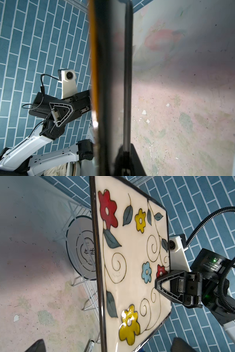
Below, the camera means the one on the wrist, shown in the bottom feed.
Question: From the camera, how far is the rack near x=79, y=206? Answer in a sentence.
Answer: It's roughly 657 millimetres from the lens.

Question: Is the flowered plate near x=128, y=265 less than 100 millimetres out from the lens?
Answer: No

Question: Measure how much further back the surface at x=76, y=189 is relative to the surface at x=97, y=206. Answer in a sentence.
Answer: I'd say 497 millimetres.

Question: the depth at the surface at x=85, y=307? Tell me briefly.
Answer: 431 millimetres from the camera.

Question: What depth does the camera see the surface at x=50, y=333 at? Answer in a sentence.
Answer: The camera is 285 millimetres from the surface at x=50, y=333.

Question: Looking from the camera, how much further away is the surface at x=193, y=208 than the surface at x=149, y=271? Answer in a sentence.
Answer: It's 461 millimetres deeper.

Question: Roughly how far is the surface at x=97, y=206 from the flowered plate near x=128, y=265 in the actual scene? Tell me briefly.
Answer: 79 millimetres

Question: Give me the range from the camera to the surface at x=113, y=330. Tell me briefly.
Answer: Estimated at 140 millimetres.

